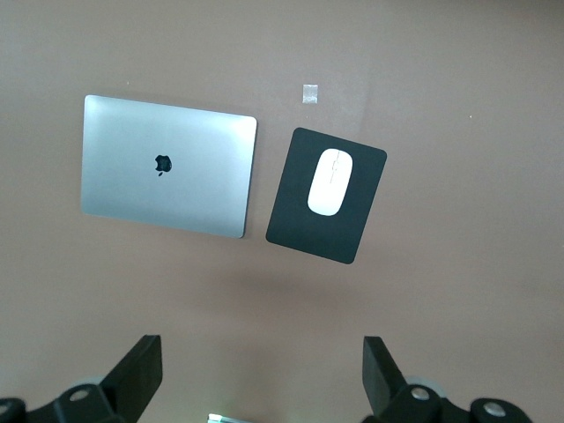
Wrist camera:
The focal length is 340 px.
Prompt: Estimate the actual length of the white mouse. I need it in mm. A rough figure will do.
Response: 114 millimetres.

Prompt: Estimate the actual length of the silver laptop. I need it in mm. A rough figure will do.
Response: 297 millimetres.

